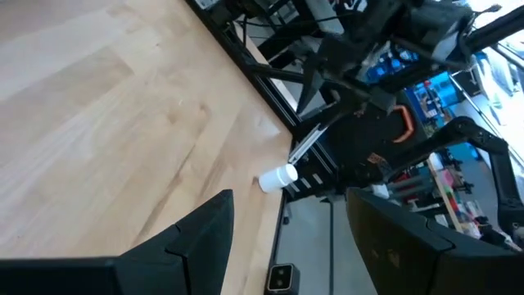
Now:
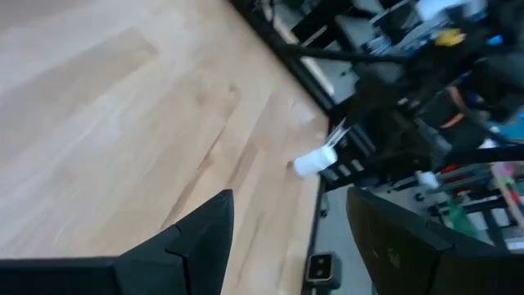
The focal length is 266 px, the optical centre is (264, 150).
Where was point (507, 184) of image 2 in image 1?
[447, 193]
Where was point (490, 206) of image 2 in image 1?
[433, 213]
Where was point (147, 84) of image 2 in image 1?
[121, 104]
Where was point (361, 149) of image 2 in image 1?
[321, 163]
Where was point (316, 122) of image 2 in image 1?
[281, 138]
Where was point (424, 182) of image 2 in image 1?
[378, 191]
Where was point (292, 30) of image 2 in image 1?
[261, 46]
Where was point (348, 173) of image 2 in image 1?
[308, 186]
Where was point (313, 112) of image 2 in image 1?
[278, 128]
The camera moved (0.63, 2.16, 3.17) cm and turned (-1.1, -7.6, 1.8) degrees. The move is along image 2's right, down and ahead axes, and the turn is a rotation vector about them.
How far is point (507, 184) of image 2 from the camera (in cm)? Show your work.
In image 1: (447, 193)
Lens distortion: small
With the camera's turn undone = (447, 193) rotated by (1.1, 7.6, -1.8) degrees = (505, 185)
Shift in x = 505 - 507 = -2 px, too small to triangulate
Depth by eye ≈ 328.5 cm
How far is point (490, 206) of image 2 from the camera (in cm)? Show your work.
In image 1: (433, 213)
Lens distortion: small
With the camera's turn undone = (433, 213) rotated by (1.1, 7.6, -1.8) degrees = (489, 207)
Shift in x = 489 - 490 = -1 px, too small to triangulate
Depth by eye ≈ 339.0 cm
